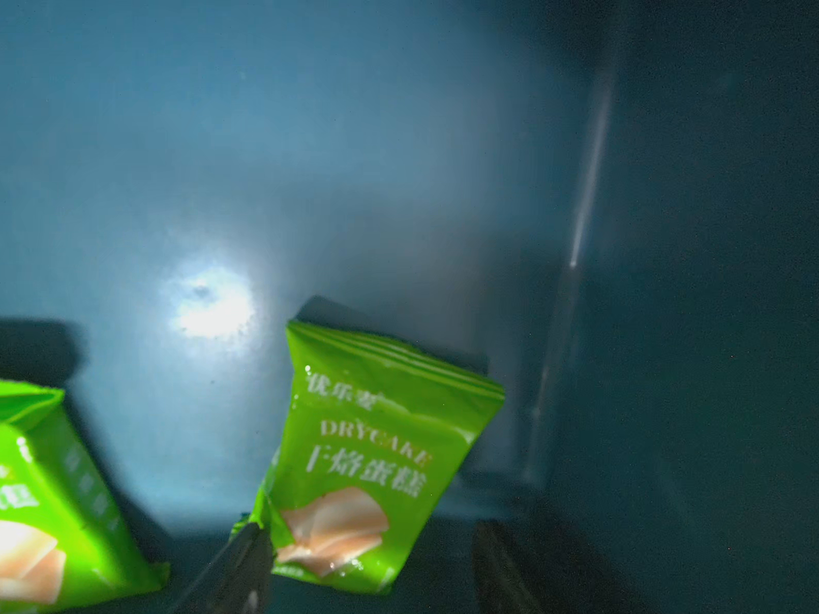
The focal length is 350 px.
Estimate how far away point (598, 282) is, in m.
0.087
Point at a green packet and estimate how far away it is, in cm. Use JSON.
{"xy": [388, 416], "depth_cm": 8.7}
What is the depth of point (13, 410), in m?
0.081
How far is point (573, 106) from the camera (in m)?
0.083
